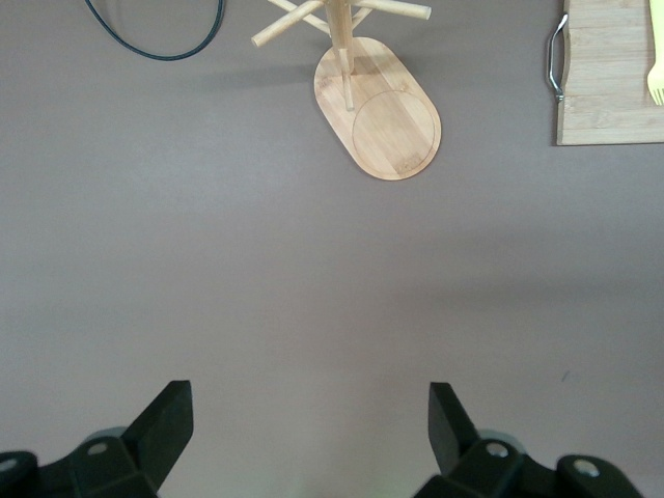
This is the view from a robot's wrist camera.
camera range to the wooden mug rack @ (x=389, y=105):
0.583 m.
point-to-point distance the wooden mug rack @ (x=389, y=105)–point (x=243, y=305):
0.381 m.
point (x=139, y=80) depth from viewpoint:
0.607 m.
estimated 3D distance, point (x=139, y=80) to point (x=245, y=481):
0.682 m.
